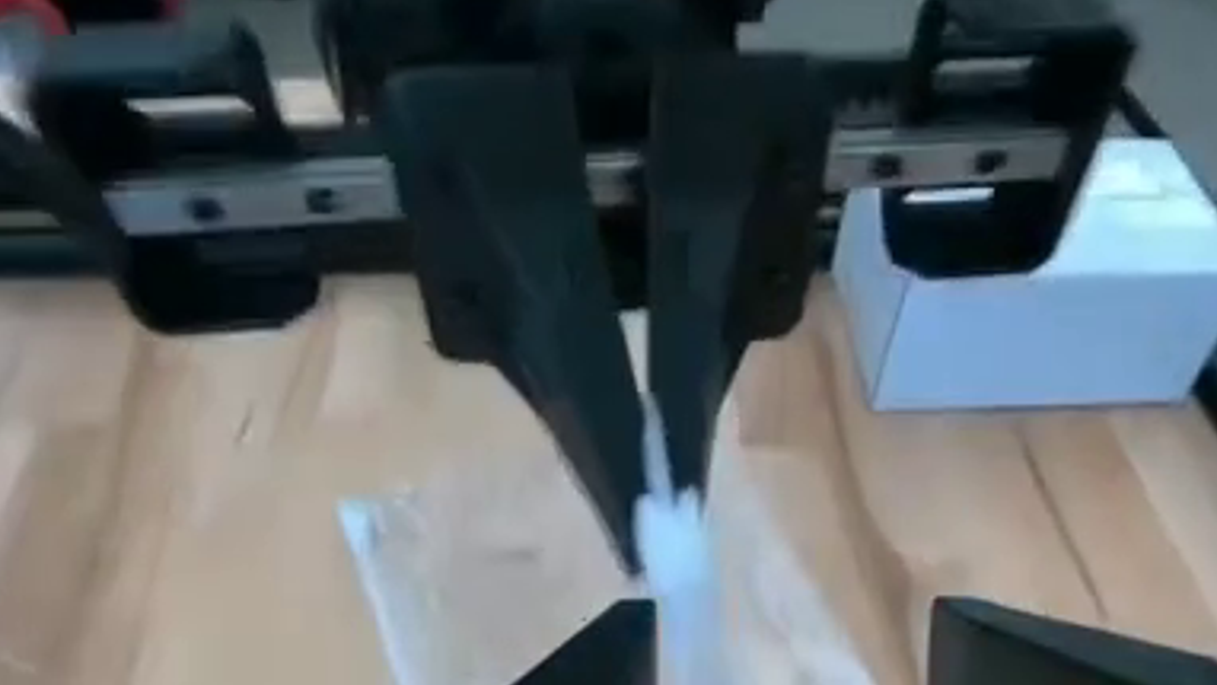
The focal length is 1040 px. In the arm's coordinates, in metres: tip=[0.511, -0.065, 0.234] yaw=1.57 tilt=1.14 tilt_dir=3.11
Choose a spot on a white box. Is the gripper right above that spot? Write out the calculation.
White box: pixel (1094, 329)
Spot straight below the gripper: below the picture
Error right in the picture ≈ 0.175 m
Error up in the picture ≈ 0.294 m
Picture right, in the arm's axes = (cos(yaw), sin(yaw)) = (cos(1.57), sin(1.57)) = (0.001, 1.000)
Picture up, in the arm's axes = (-sin(yaw), cos(yaw)) = (-1.000, 0.001)
Move = error right · picture right + error up · picture up = 0.175 · (0.001, 1.000) + 0.294 · (-1.000, 0.001) = (-0.294, 0.175) m
New position = tip + move = (0.511, -0.065) + (-0.294, 0.175) = (0.217, 0.110) m
Distance to move = √((-0.294)² + 0.175²) = 0.342 m
Lined up (within 0.02 m)? 0.342 ≥ 0.02, so no
